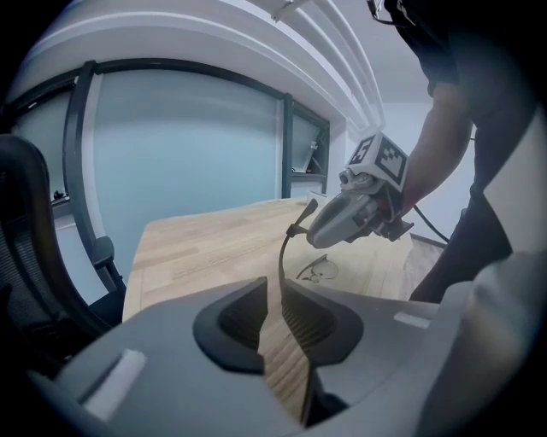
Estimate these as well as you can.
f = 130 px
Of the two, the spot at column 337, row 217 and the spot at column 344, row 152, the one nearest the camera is the spot at column 337, row 217.
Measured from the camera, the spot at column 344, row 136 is 161 cm away.
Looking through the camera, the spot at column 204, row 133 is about 80 cm away.
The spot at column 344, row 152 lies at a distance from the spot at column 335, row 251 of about 195 cm.
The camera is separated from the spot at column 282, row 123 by 121 cm.
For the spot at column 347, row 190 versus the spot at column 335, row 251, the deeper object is the spot at column 335, row 251.
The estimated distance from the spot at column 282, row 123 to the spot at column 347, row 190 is 138 cm.
